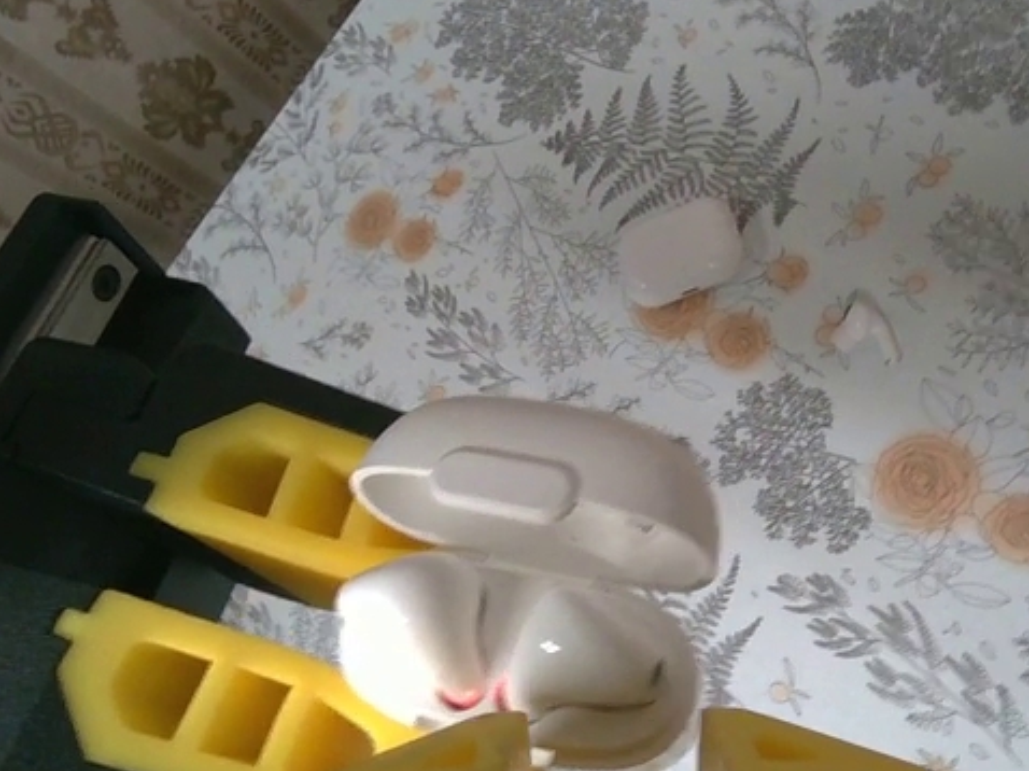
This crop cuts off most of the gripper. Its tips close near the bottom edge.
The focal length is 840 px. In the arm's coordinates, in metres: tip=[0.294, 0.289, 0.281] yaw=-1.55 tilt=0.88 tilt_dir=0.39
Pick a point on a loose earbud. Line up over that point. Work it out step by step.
Loose earbud: pixel (860, 326)
Spot straight below the gripper: (615, 748)
Offset right in the picture ≈ 0.013 m
Offset up in the picture ≈ 0.170 m
Picture right, in the arm's axes = (cos(yaw), sin(yaw)) = (cos(-1.55), sin(-1.55)) = (0.021, -1.000)
Picture up, in the arm's axes = (-sin(yaw), cos(yaw)) = (1.000, 0.021)
Move = offset right * picture right + offset up * picture up = 0.013 * (0.021, -1.000) + 0.170 * (1.000, 0.021) = (0.170, -0.009) m
New position = tip + move = (0.294, 0.289) + (0.170, -0.009) = (0.464, 0.280) m
Length of the move = sqrt(0.170^2 + (-0.009)^2) = 0.170 m
Lined up before moving (within 0.02 m)? 0.170 >= 0.02, so no
